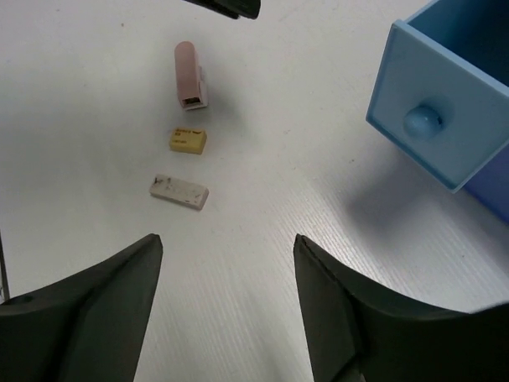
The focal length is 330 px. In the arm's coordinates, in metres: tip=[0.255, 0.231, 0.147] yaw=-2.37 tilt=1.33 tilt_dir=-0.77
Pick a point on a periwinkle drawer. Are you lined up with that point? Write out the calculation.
Periwinkle drawer: pixel (440, 98)
Spot straight below the gripper: (256, 296)
Error right in the image ≈ 0.107 m
Error up in the image ≈ 0.069 m
Image right, in the arm's axes = (cos(yaw), sin(yaw)) = (cos(-2.37), sin(-2.37)) = (-0.717, -0.697)
Image up, in the arm's axes = (-sin(yaw), cos(yaw)) = (0.697, -0.717)
Move = error right × image right + error up × image up = 0.107 × (-0.717, -0.697) + 0.069 × (0.697, -0.717) = (-0.029, -0.124) m
Goal = tip + move = (0.255, 0.231) + (-0.029, -0.124) = (0.226, 0.107) m
Length of the move = √((-0.029)² + (-0.124)²) = 0.127 m
Lined up (within 0.02 m)? 0.127 ≥ 0.02, so no
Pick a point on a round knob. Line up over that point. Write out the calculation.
Round knob: pixel (423, 125)
Spot straight below the gripper: (256, 296)
Error right in the image ≈ 0.101 m
Error up in the image ≈ 0.062 m
Image right, in the arm's axes = (cos(yaw), sin(yaw)) = (cos(-2.37), sin(-2.37)) = (-0.717, -0.697)
Image up, in the arm's axes = (-sin(yaw), cos(yaw)) = (0.697, -0.717)
Move = error right × image right + error up × image up = 0.101 × (-0.717, -0.697) + 0.062 × (0.697, -0.717) = (-0.029, -0.115) m
Goal = tip + move = (0.255, 0.231) + (-0.029, -0.115) = (0.226, 0.116) m
Length of the move = √((-0.029)² + (-0.115)²) = 0.119 m
Lined up before moving (within 0.02 m)? 0.119 ≥ 0.02, so no
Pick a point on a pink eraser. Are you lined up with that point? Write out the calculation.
Pink eraser: pixel (191, 87)
Spot straight below the gripper: (256, 296)
Error right in the image ≈ -0.060 m
Error up in the image ≈ 0.202 m
Image right, in the arm's axes = (cos(yaw), sin(yaw)) = (cos(-2.37), sin(-2.37)) = (-0.717, -0.697)
Image up, in the arm's axes = (-sin(yaw), cos(yaw)) = (0.697, -0.717)
Move = error right × image right + error up × image up = -0.060 × (-0.717, -0.697) + 0.202 × (0.697, -0.717) = (0.184, -0.103) m
Goal = tip + move = (0.255, 0.231) + (0.184, -0.103) = (0.439, 0.128) m
Length of the move = √(0.184² + (-0.103)²) = 0.211 m
Lined up (within 0.02 m)? 0.211 ≥ 0.02, so no
